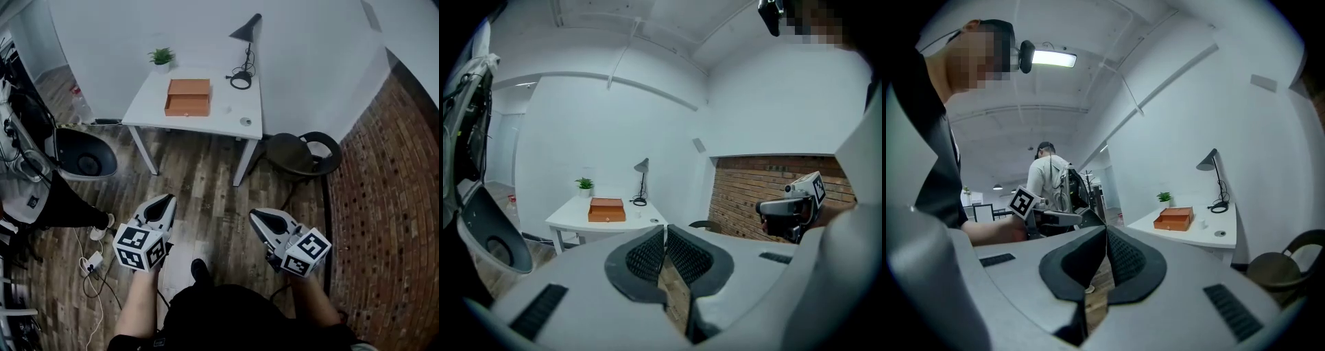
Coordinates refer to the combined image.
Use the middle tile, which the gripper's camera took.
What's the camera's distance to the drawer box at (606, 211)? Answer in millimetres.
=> 703
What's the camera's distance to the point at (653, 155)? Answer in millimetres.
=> 1240
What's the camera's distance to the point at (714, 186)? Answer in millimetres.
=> 1439
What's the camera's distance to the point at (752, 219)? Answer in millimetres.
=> 856
